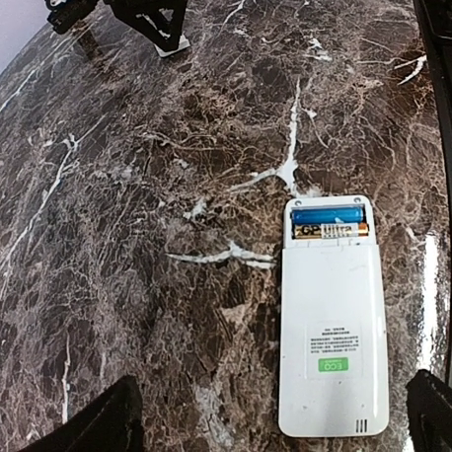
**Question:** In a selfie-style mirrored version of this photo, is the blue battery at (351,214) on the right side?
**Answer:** no

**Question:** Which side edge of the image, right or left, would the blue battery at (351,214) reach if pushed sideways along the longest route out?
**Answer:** left

